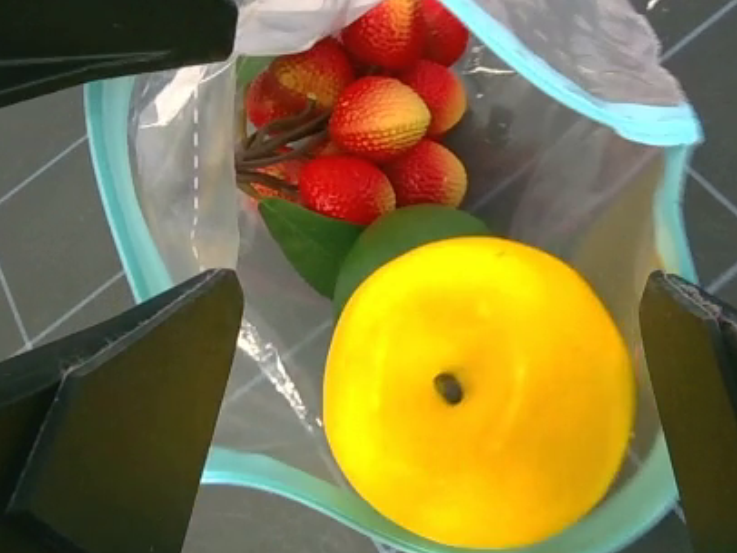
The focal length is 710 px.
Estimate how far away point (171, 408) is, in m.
0.114
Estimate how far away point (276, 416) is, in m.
0.338
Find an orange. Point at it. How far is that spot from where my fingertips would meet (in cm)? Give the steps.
Where the fingertips would meet: pixel (435, 295), depth ≈ 14.9 cm
Orange: pixel (480, 381), depth ≈ 16.6 cm
Forward = object depth - fingertip depth = 16.6 - 14.9 = 1.7 cm
Right of the fingertips ≈ 1.0 cm
Down from the fingertips ≈ 2.2 cm
Straight-line distance = sqrt(forward^2 + right^2 + down^2) = sqrt(1.7^2 + 1.0^2 + 2.2^2) = 3.0 cm
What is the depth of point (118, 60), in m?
0.126
